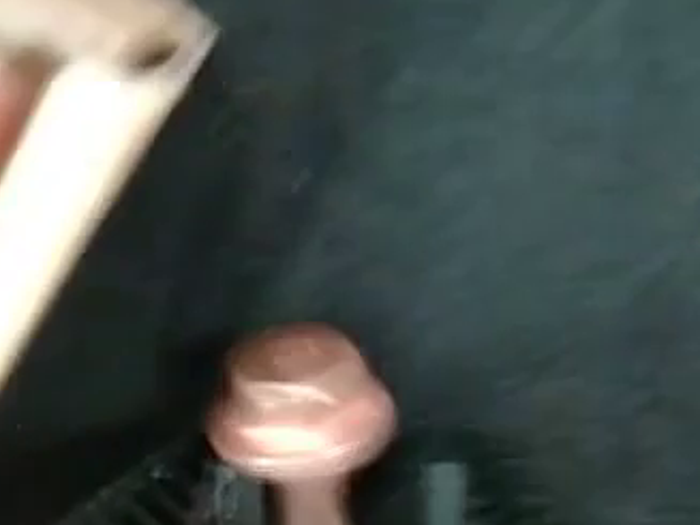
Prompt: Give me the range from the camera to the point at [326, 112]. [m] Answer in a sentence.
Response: The point at [326, 112] is at a depth of 0.092 metres.

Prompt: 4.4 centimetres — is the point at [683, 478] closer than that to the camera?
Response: no

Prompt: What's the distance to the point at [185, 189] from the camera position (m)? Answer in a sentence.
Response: The camera sees the point at [185, 189] at a depth of 0.096 metres.

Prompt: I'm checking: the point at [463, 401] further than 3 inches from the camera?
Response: yes

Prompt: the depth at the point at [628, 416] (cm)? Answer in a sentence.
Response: The z-distance from the camera to the point at [628, 416] is 10.2 centimetres.

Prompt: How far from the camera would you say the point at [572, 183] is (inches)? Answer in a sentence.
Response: The point at [572, 183] sits 3.7 inches from the camera.

